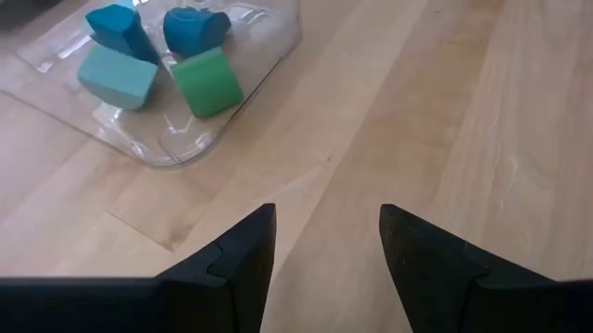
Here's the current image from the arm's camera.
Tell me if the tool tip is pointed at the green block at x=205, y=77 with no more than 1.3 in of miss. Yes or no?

no

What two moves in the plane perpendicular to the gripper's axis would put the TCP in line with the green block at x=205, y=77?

2.4 in to the left / 1.9 in up

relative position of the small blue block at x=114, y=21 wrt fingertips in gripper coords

4.9 in to the left / 3.1 in up / 4.2 in forward

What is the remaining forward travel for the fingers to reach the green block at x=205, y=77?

about 2.9 in

